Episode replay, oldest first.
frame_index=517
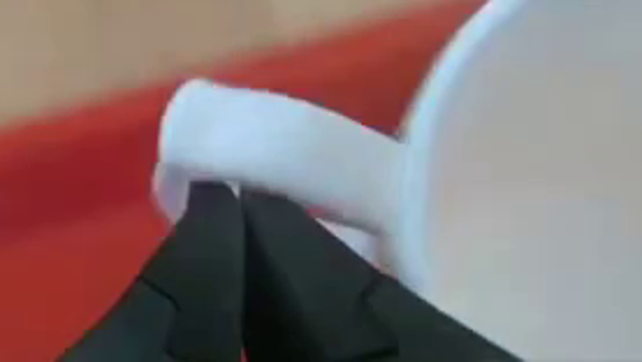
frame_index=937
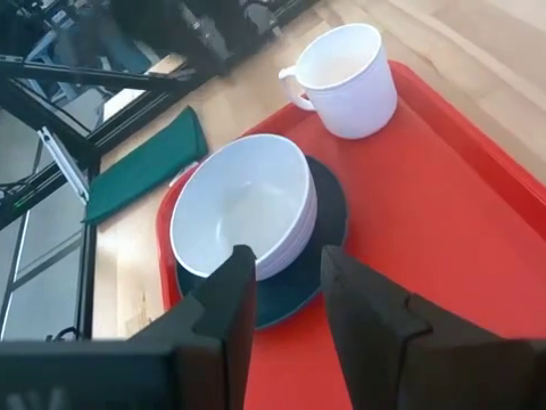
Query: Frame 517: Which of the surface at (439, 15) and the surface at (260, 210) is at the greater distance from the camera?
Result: The surface at (439, 15)
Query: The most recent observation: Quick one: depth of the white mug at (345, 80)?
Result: Around 34.0 cm
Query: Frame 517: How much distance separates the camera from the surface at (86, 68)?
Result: Around 19.3 cm
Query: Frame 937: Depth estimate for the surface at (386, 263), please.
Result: Around 32.8 cm
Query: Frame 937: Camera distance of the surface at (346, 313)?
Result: Around 9.0 cm
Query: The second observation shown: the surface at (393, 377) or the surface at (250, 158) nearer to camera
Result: The surface at (393, 377)
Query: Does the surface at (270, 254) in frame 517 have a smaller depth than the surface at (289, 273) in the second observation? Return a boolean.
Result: True
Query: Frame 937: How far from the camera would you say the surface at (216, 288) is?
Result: Around 7.6 cm
